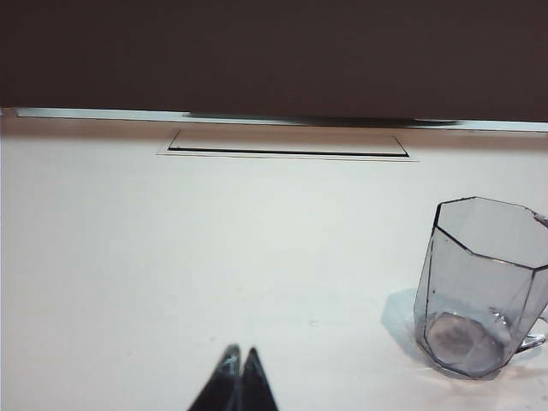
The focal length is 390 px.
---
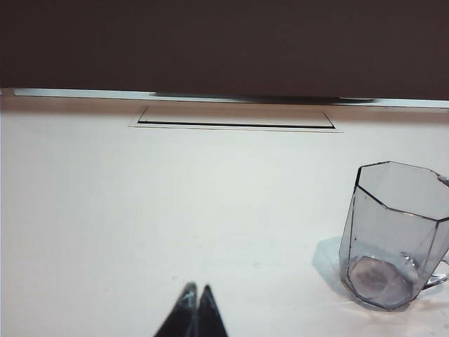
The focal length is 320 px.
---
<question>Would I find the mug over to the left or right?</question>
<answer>Right.</answer>
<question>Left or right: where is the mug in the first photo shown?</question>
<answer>Right.</answer>
